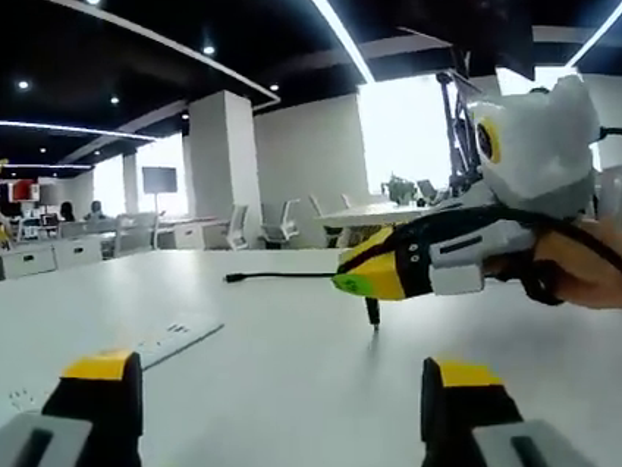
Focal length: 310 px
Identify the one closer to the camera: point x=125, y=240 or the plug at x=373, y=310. The plug at x=373, y=310
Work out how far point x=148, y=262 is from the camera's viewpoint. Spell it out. Seventy-two centimetres
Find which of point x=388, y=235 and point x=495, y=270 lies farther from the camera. Point x=388, y=235
